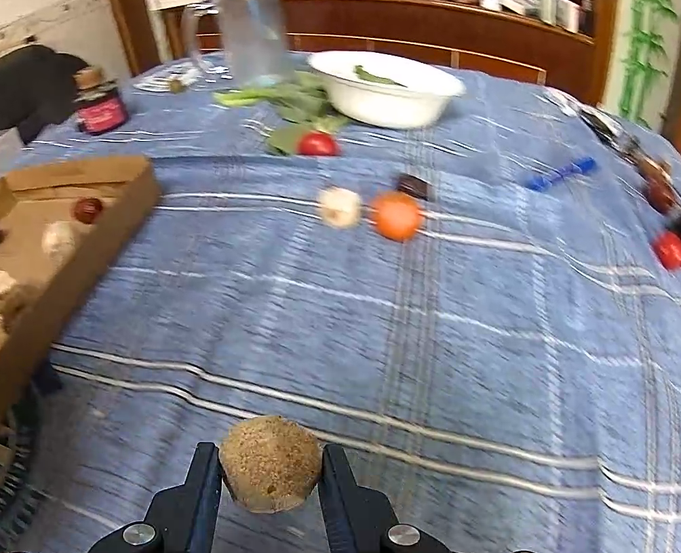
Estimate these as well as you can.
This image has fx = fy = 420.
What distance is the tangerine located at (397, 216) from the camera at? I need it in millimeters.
259 mm

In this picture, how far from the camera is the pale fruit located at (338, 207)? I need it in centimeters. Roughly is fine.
27 cm

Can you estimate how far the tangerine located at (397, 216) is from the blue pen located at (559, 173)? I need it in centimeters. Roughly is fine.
20 cm

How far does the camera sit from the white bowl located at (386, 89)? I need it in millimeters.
342 mm

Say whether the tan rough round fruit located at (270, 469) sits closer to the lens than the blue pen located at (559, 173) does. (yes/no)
yes

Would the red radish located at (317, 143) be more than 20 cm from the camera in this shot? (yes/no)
yes

